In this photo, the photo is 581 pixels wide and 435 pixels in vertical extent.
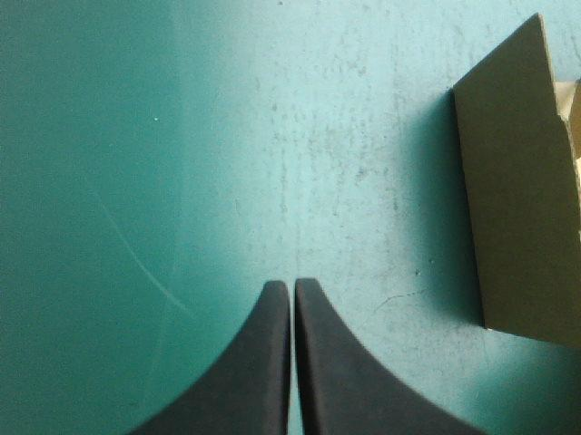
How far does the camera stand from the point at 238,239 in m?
0.29

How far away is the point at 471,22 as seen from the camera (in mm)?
340

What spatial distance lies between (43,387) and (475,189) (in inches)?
11.52

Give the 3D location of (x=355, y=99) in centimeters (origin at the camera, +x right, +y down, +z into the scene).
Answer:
(4.8, -6.8, 31.6)

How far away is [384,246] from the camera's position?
30.0 centimetres

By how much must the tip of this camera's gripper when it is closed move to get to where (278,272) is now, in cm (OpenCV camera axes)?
(-0.7, 1.8, 16.8)

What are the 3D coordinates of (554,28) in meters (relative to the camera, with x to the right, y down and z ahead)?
(0.205, -0.129, 0.349)

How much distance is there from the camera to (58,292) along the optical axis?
269 mm

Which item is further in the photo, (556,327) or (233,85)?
(233,85)

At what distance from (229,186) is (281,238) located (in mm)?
49

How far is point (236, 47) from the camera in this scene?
310 mm

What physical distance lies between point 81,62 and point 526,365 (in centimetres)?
35.3

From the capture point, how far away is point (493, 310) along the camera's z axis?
11.36 inches

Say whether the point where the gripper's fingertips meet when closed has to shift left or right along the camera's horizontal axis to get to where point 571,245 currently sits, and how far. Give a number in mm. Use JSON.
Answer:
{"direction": "right", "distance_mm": 138}

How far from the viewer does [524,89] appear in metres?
0.25

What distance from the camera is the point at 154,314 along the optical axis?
27.4cm

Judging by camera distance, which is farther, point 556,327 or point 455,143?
point 455,143

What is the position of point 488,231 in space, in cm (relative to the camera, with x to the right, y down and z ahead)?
(13.0, 2.3, 29.1)

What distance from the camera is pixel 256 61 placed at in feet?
1.02

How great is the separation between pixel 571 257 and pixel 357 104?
16.0 cm

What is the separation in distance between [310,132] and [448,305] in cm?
14.8

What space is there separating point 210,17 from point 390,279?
21.6 centimetres

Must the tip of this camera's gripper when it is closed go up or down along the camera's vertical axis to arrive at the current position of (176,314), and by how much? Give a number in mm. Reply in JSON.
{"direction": "down", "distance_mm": 42}

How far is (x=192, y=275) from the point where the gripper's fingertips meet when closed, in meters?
0.17
